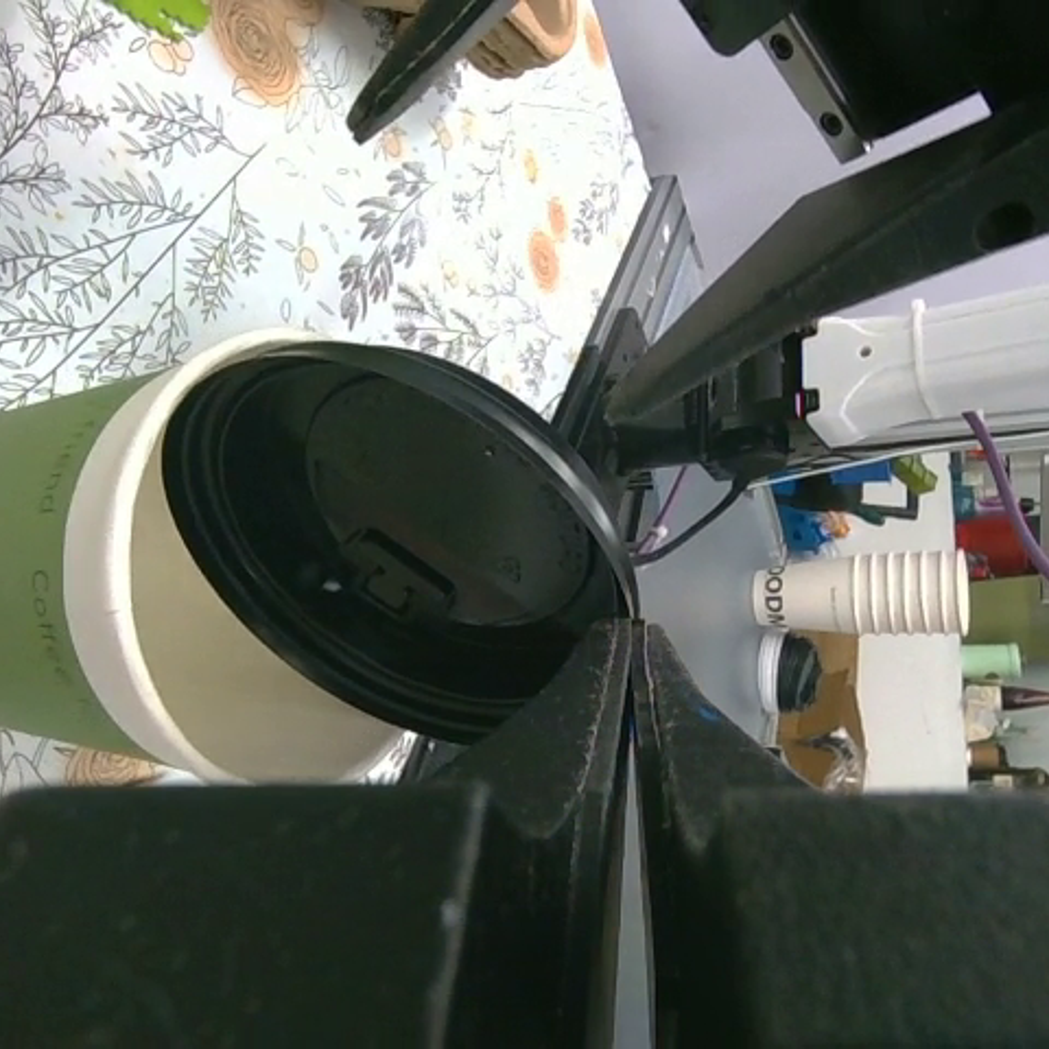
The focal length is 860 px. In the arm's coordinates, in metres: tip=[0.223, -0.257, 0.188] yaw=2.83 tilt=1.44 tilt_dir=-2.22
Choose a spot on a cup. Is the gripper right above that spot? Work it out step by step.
Cup: at (99, 643)
Where the gripper would land: (370, 656)
Error right in the image ≈ -0.050 m
Error up in the image ≈ -0.007 m
Image right, in the arm's axes = (cos(yaw), sin(yaw)) = (cos(2.83), sin(2.83)) = (-0.952, 0.307)
Image up, in the arm's axes = (-sin(yaw), cos(yaw)) = (-0.307, -0.952)
Move = error right · image right + error up · image up = -0.050 · (-0.952, 0.307) + (-0.007) · (-0.307, -0.952) = (0.050, -0.009) m
New position = tip + move = (0.223, -0.257) + (0.050, -0.009) = (0.273, -0.266) m
Length of the move = √(0.050² + (-0.009)²) = 0.051 m
Lined up (within 0.02 m)? 0.051 ≥ 0.02, so no
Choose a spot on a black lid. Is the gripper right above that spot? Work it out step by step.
Black lid: at (381, 512)
Where the gripper would land: (370, 656)
Error right in the image ≈ -0.011 m
Error up in the image ≈ 0.025 m
Image right, in the arm's axes = (cos(yaw), sin(yaw)) = (cos(2.83), sin(2.83)) = (-0.952, 0.307)
Image up, in the arm's axes = (-sin(yaw), cos(yaw)) = (-0.307, -0.952)
Move = error right · image right + error up · image up = -0.011 · (-0.952, 0.307) + 0.025 · (-0.307, -0.952) = (0.003, -0.027) m
New position = tip + move = (0.223, -0.257) + (0.003, -0.027) = (0.226, -0.284) m
Length of the move = √(0.003² + (-0.027)²) = 0.027 m
Lined up (within 0.02 m)? 0.027 ≥ 0.02, so no
